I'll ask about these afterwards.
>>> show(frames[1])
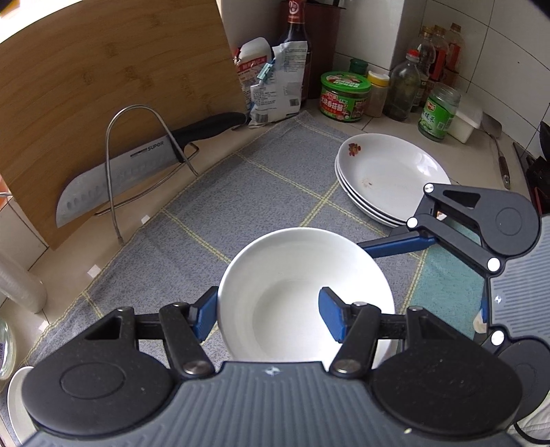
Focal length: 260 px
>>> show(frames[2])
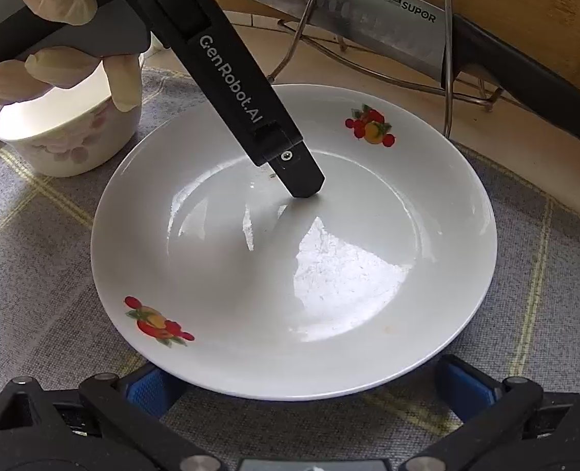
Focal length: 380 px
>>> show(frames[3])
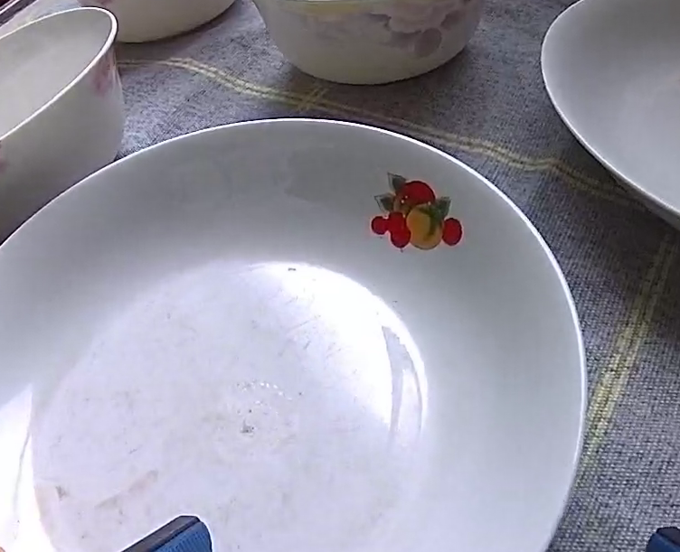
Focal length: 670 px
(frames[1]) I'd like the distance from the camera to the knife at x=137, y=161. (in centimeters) The depth is 27.0 cm.
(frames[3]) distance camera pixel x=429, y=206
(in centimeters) About 19.0 cm.
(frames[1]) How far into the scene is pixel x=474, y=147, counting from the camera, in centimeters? 49.2 cm from the camera.
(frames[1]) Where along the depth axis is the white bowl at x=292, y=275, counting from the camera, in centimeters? 17.6 cm or so.
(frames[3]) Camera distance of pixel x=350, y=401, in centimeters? Maybe 17.3 cm.
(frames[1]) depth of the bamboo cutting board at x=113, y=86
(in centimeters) Approximately 21.9 cm.
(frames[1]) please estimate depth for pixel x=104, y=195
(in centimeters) Looks like 25.5 cm.
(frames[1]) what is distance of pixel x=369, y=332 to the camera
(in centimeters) Depth: 7.8 cm.
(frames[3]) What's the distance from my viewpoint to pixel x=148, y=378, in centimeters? Somewhere near 18.9 cm.
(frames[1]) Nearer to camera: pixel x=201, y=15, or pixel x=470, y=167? I'd say pixel x=201, y=15.
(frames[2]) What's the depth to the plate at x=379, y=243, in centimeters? It's roughly 17.9 cm from the lens.
